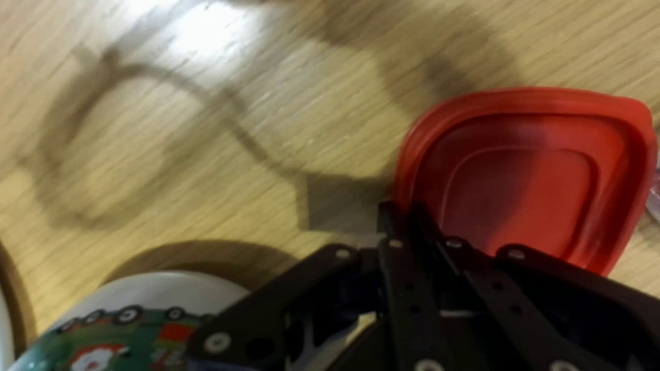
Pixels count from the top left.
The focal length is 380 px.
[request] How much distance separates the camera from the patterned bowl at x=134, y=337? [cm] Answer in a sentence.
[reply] The distance from the camera to the patterned bowl at x=134, y=337 is 12.0 cm.
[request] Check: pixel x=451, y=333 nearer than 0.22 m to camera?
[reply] yes
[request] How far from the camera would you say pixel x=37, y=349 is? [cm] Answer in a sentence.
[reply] Pixel x=37, y=349 has a depth from the camera of 12.8 cm.
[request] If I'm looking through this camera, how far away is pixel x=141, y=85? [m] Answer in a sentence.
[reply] From where the picture was taken, pixel x=141, y=85 is about 0.142 m away.
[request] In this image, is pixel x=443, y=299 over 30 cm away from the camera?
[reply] no
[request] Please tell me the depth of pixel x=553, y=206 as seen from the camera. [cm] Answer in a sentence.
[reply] Pixel x=553, y=206 is at a depth of 17.5 cm.
